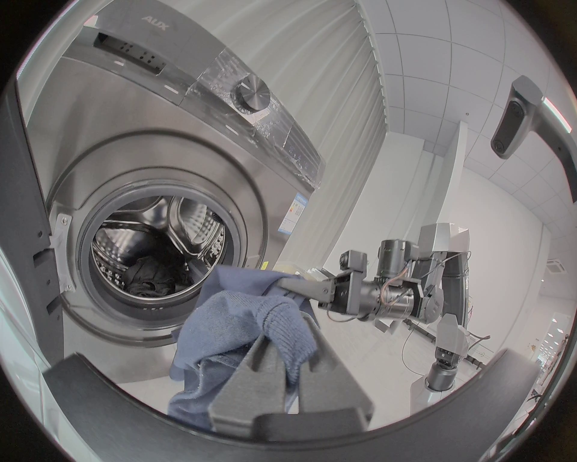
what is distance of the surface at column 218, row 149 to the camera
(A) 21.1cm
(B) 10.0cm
(A)
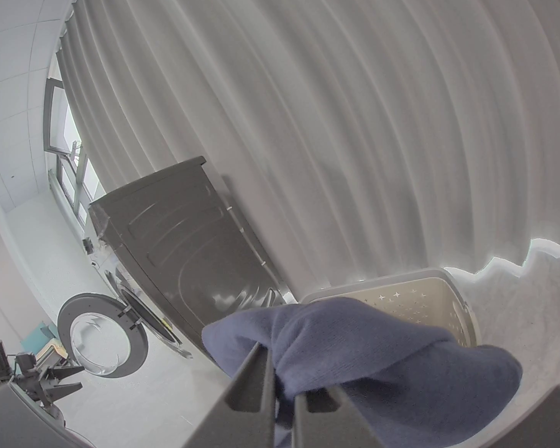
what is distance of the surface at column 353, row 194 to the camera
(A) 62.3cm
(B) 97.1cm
(A)
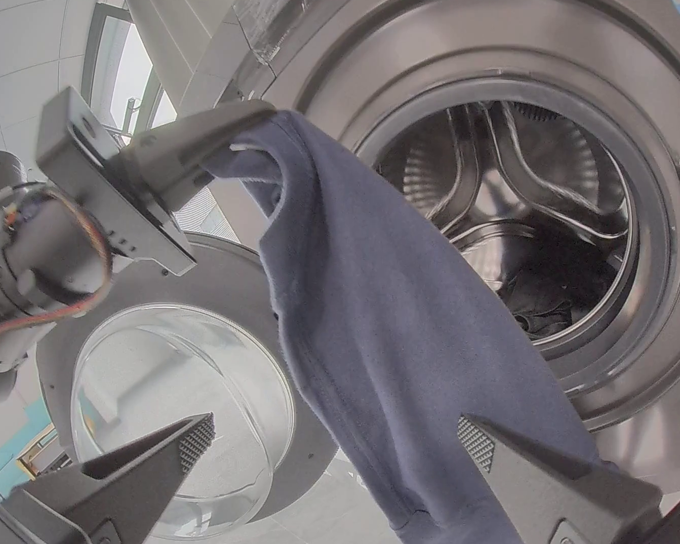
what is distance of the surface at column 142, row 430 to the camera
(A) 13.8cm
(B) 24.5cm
(B)
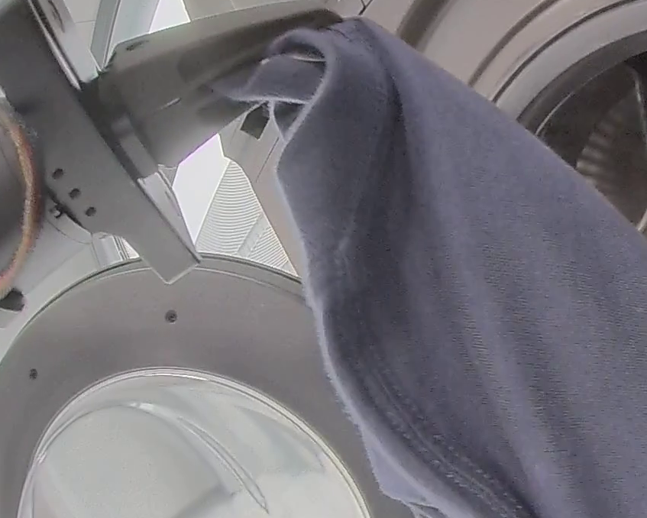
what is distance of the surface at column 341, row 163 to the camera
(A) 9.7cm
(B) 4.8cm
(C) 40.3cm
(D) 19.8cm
(A)
